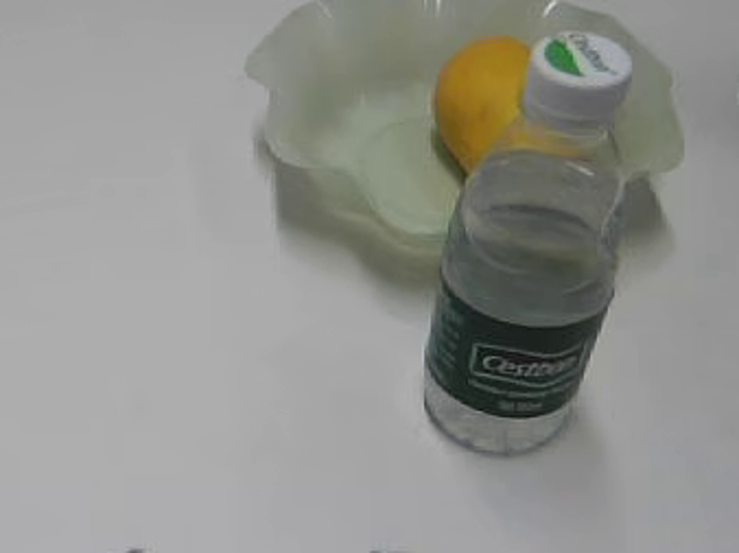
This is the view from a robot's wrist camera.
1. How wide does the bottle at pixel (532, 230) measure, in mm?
Roughly 57 millimeters
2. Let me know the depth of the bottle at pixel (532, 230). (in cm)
Roughly 36.2 centimeters
